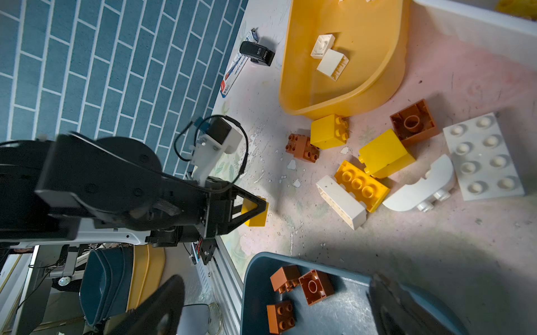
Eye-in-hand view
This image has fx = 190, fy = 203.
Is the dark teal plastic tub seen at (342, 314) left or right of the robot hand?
Right
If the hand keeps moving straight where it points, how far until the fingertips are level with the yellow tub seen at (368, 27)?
Approx. 26.6cm
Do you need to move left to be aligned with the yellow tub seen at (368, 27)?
Nope
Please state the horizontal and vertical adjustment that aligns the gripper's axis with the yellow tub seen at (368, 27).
Right: 13.9cm, up: 14.3cm
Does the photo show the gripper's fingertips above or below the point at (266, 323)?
Above
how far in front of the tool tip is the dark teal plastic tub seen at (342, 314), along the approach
Approx. 6.9cm
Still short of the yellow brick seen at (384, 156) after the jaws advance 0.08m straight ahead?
Yep
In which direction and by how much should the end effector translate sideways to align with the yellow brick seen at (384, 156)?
Right: 11.8cm
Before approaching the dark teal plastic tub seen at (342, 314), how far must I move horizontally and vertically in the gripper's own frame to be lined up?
Right: 8.5cm, down: 15.4cm
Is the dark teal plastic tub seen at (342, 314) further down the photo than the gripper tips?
Yep
